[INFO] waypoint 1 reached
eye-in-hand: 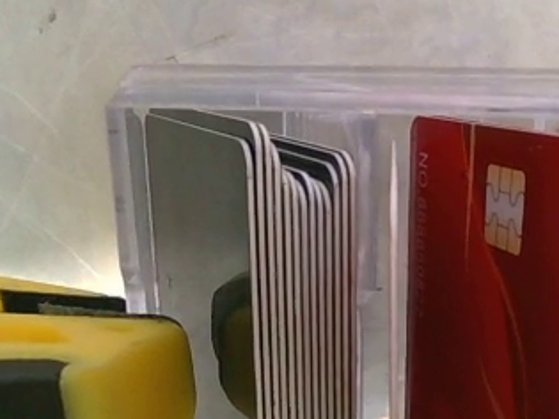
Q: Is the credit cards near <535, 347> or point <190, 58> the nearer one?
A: credit cards near <535, 347>
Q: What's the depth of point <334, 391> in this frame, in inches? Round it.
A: 3
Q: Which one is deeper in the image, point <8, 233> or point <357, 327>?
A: point <8, 233>
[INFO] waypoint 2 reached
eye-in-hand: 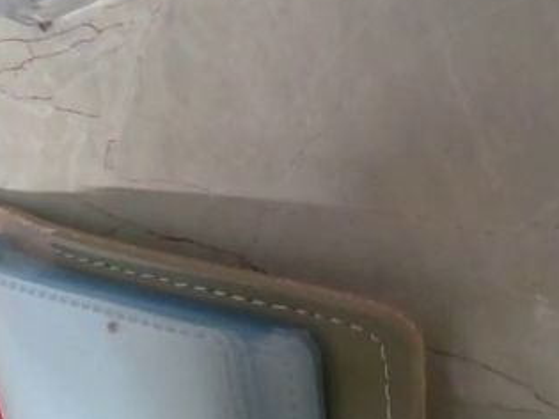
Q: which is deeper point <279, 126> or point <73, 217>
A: point <73, 217>
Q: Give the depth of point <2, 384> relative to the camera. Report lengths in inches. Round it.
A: 5
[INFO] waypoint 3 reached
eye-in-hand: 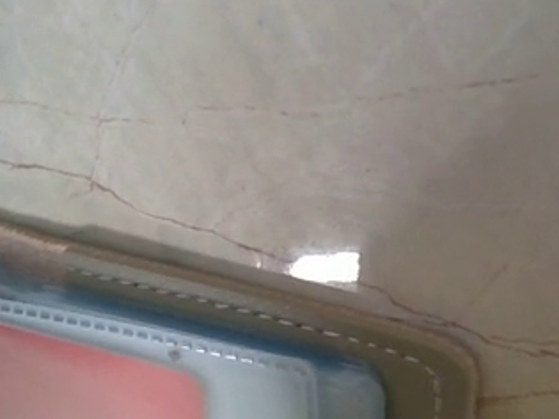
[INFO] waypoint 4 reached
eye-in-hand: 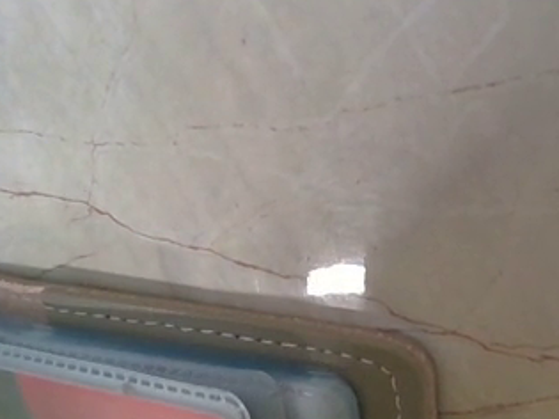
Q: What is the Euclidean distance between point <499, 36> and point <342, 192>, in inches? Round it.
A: 1
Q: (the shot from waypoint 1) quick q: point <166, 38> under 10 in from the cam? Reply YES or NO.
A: YES
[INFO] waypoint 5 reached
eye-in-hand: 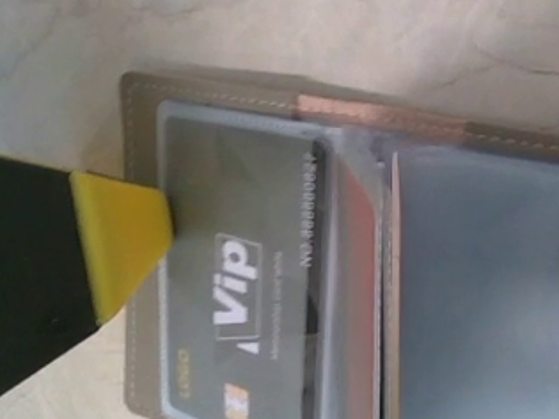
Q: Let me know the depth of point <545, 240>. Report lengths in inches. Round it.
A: 5
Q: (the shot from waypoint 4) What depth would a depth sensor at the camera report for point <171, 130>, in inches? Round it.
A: 3
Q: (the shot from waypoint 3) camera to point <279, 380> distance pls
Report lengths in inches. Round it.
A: 4
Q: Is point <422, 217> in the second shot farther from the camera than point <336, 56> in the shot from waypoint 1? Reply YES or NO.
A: NO
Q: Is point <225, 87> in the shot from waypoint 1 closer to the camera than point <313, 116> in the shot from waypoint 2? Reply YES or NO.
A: NO
